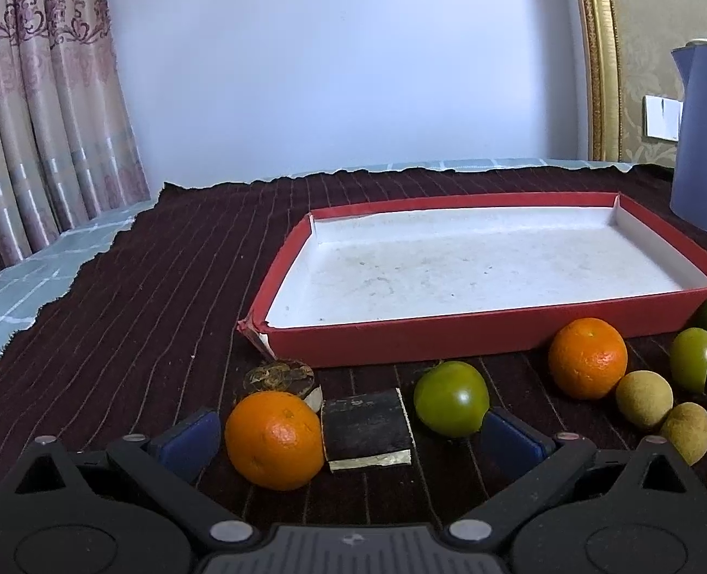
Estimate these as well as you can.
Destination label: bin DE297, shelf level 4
Q: Checking: how far is point (x=419, y=73) from my camera right now? Measure in meters. Just the number.
A: 0.816
Q: what is distance of the green fruit at (x=452, y=398) to the camera
Measure in meters. Just the number.
A: 0.161
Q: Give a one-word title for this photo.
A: Fruit
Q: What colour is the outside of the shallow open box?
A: The outside of the shallow box is red.
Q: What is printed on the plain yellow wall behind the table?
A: The plain wall at the back is a pale bluish white, not yellow, and nothing is printed on it.
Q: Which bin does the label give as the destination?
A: Bin DE297
